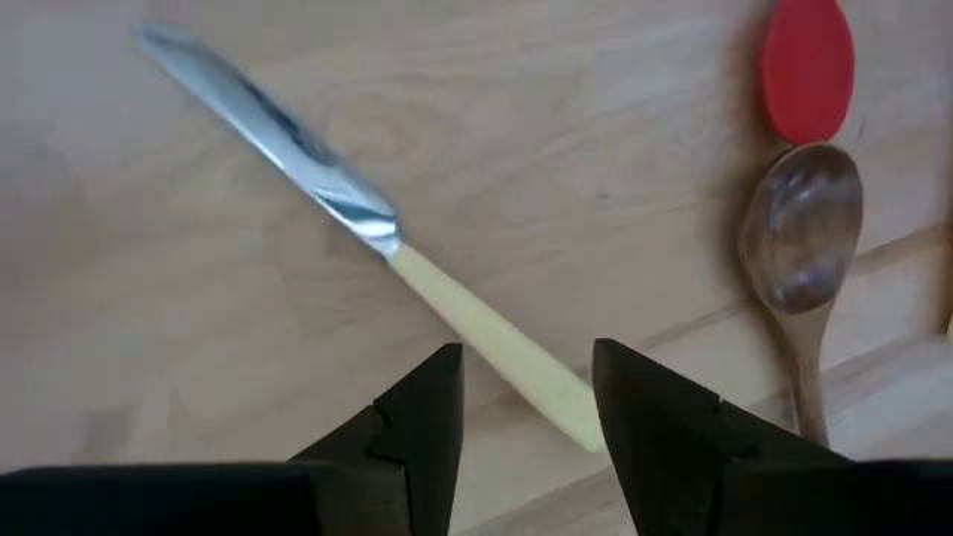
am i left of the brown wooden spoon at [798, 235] Yes.
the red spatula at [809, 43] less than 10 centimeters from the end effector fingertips No.
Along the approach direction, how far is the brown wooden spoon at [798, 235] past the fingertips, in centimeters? 8.8
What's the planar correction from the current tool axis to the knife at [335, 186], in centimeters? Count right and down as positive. (-6.1, -2.6)
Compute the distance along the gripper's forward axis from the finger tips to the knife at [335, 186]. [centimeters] 7.1
